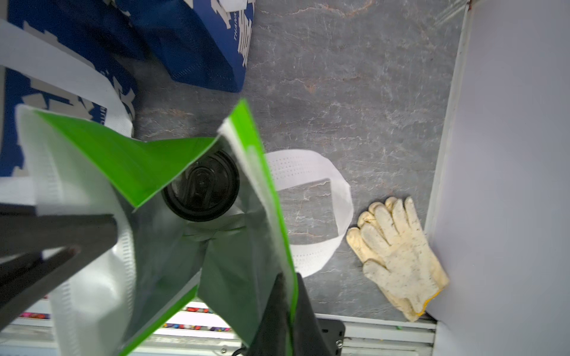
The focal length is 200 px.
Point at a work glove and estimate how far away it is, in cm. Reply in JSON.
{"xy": [386, 241], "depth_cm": 40.4}
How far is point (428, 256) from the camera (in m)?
0.424
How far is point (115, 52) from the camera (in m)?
0.307
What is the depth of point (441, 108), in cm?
44.3
